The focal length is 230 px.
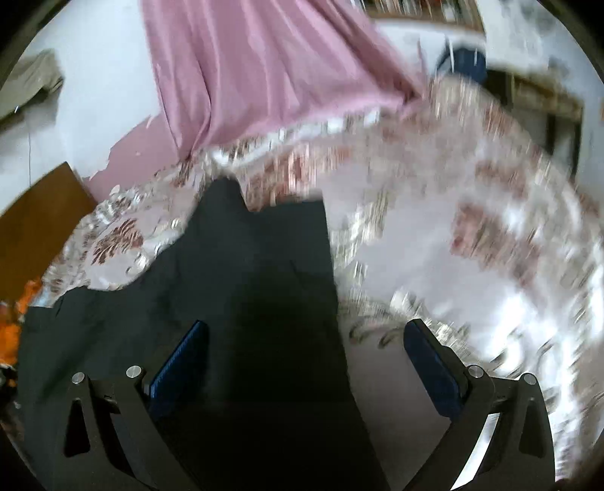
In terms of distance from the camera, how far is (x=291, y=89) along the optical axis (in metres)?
0.782

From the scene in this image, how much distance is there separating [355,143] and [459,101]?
65.5cm

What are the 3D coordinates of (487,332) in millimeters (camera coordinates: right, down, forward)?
(102, 43, 93)

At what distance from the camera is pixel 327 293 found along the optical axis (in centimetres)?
13.7

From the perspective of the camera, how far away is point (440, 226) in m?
0.165

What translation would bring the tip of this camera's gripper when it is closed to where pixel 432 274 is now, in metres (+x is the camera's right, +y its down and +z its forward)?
(0.081, -0.024, 0.003)

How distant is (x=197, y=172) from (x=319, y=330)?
639 mm

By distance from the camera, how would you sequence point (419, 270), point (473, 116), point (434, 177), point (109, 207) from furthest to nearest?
point (109, 207) → point (473, 116) → point (434, 177) → point (419, 270)

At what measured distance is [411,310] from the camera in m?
0.119

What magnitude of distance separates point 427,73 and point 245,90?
886 mm

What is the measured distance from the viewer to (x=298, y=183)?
0.270 meters

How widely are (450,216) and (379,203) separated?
0.068 m

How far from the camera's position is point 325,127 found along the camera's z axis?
705 mm

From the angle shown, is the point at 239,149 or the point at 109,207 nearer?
the point at 239,149

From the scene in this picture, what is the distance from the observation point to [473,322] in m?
0.100

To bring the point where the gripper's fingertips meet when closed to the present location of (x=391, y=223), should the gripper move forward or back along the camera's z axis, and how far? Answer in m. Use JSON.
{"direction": "forward", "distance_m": 0.047}

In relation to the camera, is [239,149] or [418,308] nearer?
[418,308]

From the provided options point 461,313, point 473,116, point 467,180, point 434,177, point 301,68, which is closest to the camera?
point 461,313

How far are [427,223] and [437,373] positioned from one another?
0.439 ft

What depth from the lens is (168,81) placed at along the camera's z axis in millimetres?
637

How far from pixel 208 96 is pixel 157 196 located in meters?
0.561

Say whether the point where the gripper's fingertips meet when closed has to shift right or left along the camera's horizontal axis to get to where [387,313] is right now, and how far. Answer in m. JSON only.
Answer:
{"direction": "right", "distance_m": 0.046}

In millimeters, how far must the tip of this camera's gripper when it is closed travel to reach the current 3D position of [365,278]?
46

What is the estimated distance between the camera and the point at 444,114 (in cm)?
60.0

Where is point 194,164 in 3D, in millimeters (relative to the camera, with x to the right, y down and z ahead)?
(-357, -295, 662)

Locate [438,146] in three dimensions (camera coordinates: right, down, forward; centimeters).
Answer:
(34.8, -27.9, 47.7)

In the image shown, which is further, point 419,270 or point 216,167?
point 216,167
